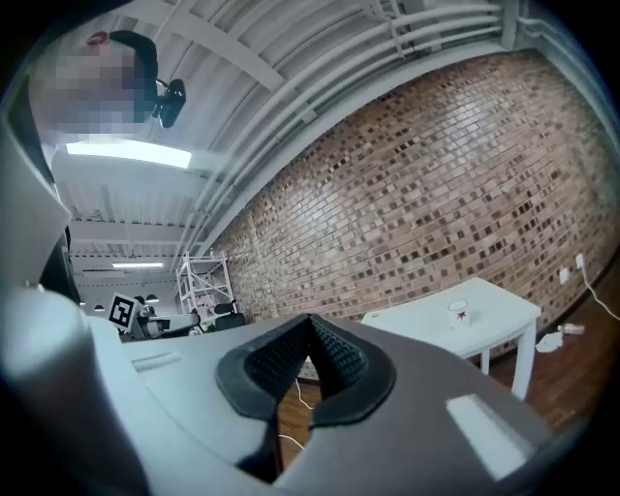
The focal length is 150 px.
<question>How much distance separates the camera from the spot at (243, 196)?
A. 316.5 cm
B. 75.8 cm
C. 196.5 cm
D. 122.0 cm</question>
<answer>C</answer>
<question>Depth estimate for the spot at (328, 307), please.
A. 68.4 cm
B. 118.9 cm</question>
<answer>B</answer>
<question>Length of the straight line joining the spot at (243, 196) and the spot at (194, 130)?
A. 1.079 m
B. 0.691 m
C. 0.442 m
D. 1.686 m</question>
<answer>A</answer>
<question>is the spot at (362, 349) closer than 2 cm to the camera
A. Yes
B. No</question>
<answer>B</answer>
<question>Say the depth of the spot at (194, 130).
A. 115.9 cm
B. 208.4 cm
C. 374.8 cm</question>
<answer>A</answer>
